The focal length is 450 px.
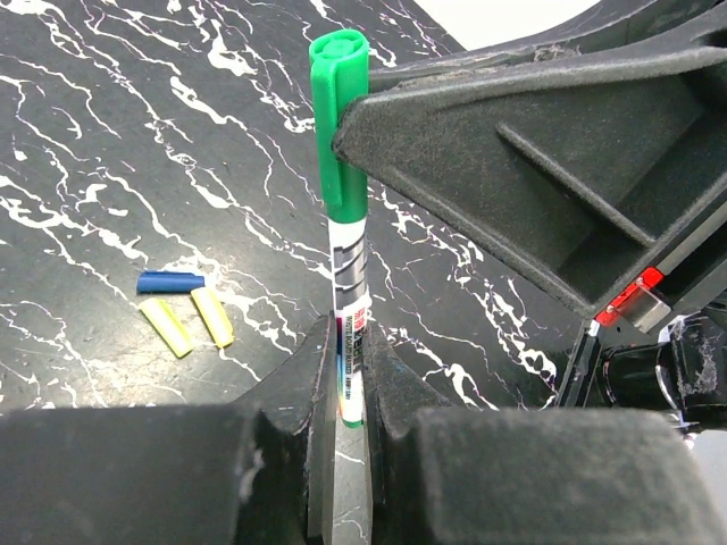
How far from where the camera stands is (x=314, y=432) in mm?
85

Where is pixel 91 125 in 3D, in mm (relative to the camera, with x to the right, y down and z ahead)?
(-185, -105, 308)

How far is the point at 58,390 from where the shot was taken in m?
0.255

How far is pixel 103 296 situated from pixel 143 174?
0.092 meters

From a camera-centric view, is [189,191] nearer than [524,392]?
Yes

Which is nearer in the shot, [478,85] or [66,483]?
[66,483]

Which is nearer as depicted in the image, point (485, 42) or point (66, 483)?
point (66, 483)

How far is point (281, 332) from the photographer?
31.9 centimetres

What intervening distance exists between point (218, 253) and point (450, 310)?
0.196 metres

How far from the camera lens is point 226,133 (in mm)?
349

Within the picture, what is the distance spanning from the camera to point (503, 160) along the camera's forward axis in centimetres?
10.2

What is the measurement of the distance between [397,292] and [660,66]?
0.284m

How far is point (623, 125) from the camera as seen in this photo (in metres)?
0.104

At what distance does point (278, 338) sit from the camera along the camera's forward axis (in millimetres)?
317

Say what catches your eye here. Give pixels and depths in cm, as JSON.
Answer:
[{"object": "green pen cap", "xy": [327, 100], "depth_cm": 9.1}, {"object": "loose blue cap", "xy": [170, 281], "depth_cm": 29.0}]

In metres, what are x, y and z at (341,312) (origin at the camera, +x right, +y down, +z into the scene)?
(-0.004, 0.011, 0.133)

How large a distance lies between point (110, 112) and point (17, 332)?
16.3cm

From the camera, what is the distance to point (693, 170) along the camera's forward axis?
0.341 ft
